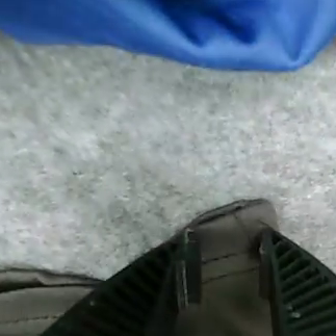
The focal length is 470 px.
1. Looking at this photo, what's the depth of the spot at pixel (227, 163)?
12.7 centimetres
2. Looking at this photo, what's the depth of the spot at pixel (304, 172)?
12.6 centimetres
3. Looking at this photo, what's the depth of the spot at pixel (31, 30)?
9.6 centimetres
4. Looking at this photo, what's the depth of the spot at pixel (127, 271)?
10.9 centimetres
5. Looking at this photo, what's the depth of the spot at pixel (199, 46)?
8.4 centimetres
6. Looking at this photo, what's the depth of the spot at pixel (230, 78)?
11.7 centimetres
